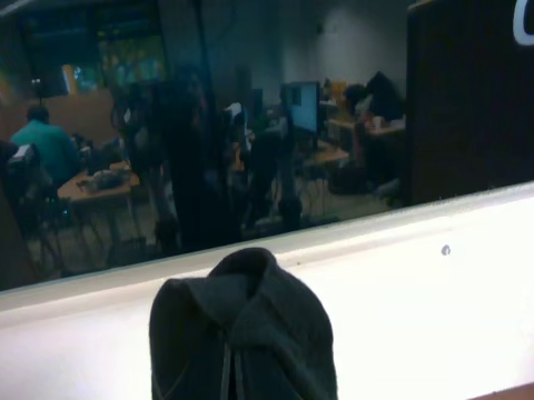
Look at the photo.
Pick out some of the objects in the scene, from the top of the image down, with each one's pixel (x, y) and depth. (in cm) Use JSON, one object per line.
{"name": "computer monitor", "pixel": [303, 98], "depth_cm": 49.7}
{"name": "wooden desk", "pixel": [105, 201], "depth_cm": 49.9}

